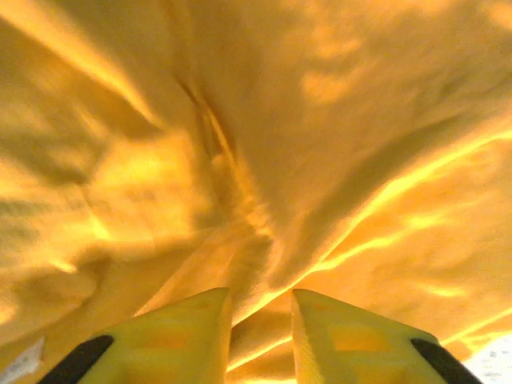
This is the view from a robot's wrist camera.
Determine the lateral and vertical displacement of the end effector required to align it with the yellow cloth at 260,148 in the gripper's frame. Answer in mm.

It's 1 mm to the left and 27 mm up.

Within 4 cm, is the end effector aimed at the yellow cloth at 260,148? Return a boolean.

true

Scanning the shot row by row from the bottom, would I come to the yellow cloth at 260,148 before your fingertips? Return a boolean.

False.

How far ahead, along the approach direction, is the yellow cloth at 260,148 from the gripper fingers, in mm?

65 mm ahead.

